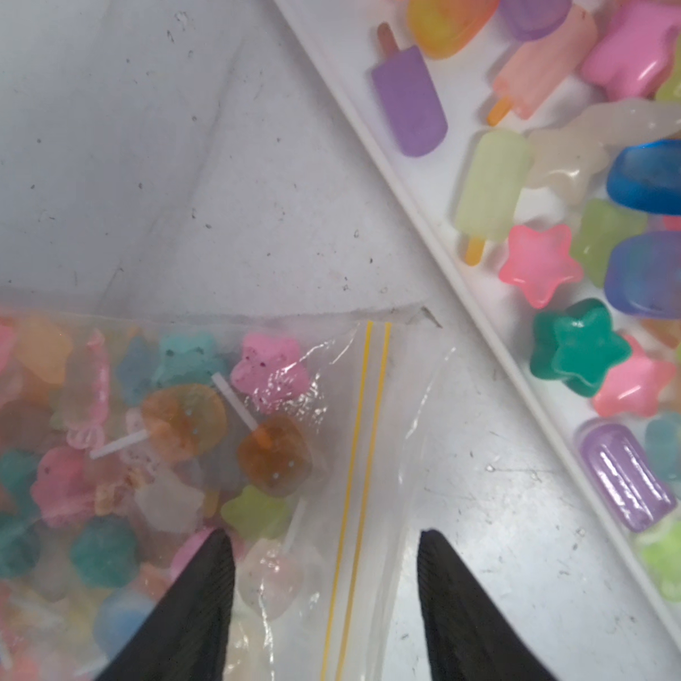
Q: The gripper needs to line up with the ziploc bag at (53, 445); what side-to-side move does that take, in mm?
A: That's 90 millimetres left.
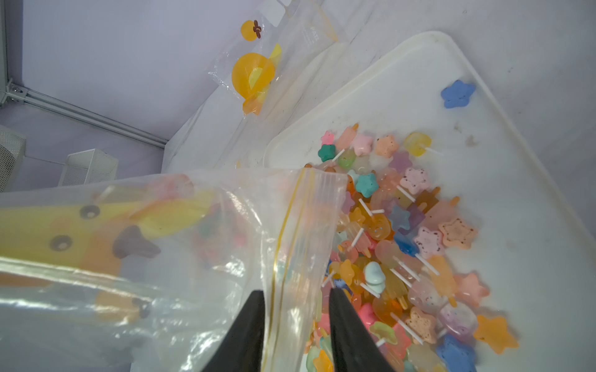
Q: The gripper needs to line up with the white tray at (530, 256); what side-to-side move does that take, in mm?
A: That's 160 millimetres right.
